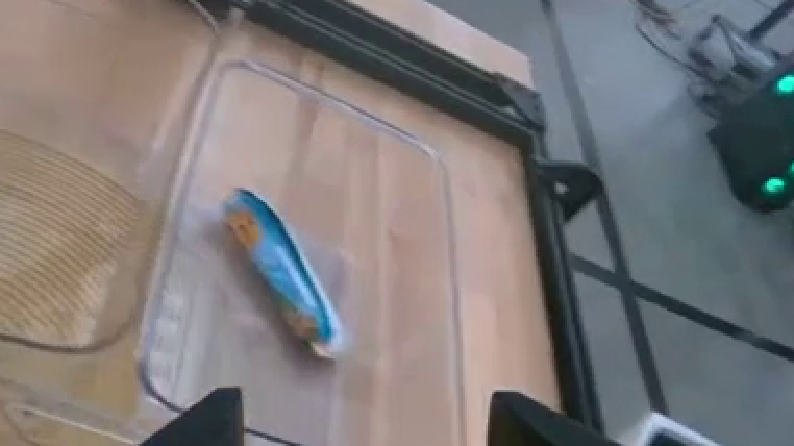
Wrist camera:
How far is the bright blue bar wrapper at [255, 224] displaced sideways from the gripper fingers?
Roughly 0.040 metres to the left for the bright blue bar wrapper at [255, 224].
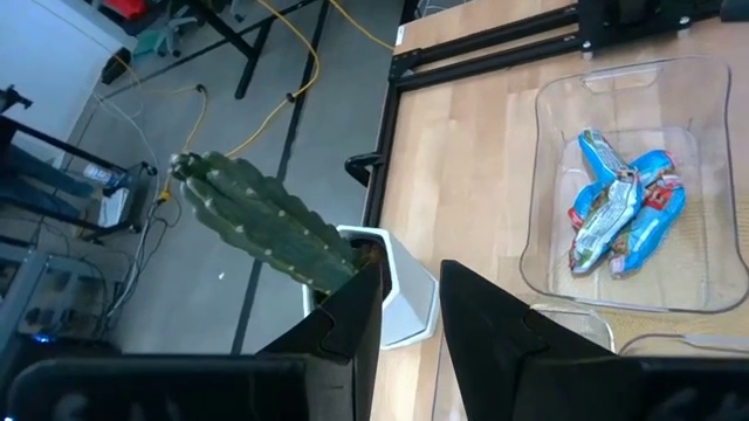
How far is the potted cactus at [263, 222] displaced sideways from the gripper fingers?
Roughly 0.101 metres to the left for the potted cactus at [263, 222].
